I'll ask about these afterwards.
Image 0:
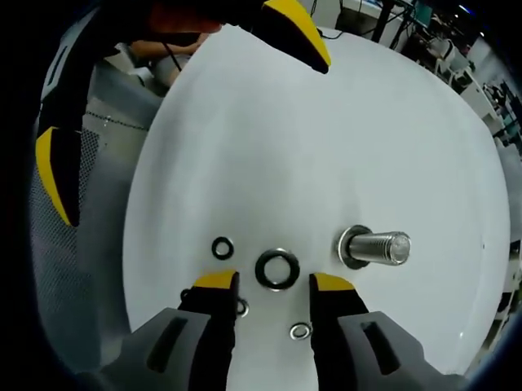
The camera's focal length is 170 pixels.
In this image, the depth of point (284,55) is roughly 193mm.
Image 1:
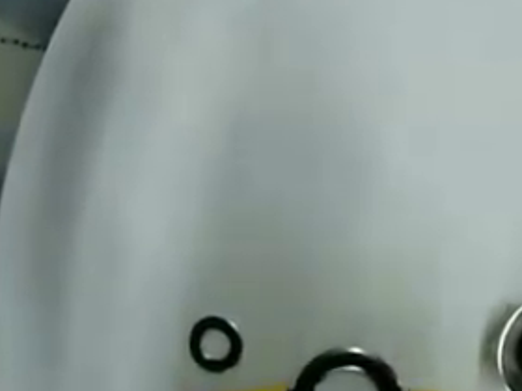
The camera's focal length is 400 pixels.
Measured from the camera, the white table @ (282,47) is 150mm away.
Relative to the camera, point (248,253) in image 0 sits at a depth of 134mm.
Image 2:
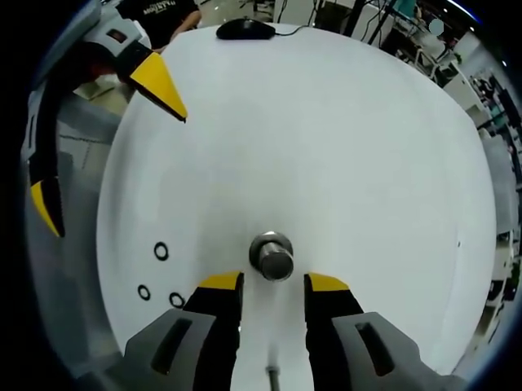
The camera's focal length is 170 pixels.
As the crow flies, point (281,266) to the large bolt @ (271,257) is 8mm.
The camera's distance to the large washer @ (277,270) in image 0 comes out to 130mm.
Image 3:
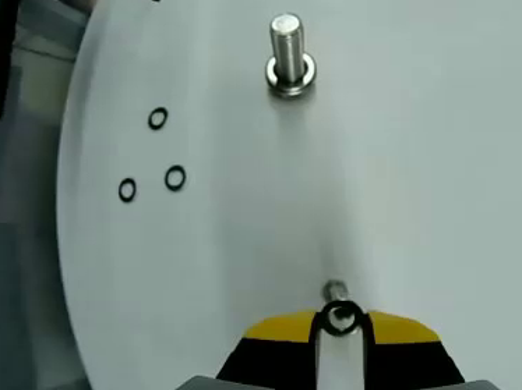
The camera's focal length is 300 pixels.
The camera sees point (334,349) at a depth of 173mm.
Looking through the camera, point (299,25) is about 142mm away.
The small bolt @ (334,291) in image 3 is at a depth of 173mm.
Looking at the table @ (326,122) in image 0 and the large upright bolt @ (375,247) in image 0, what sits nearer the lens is the large upright bolt.
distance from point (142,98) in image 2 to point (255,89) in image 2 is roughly 180mm
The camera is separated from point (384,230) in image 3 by 180mm.
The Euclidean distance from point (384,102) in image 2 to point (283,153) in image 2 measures 203mm.
